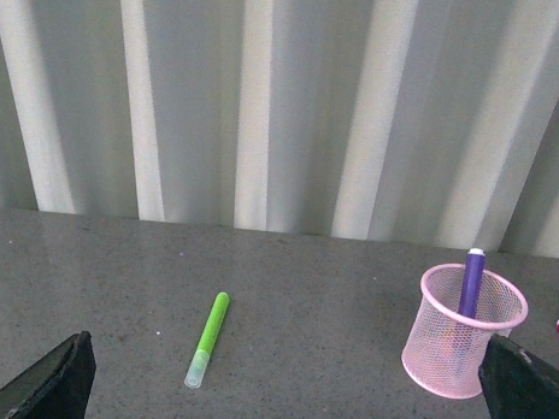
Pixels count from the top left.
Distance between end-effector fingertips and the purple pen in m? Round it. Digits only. 0.41
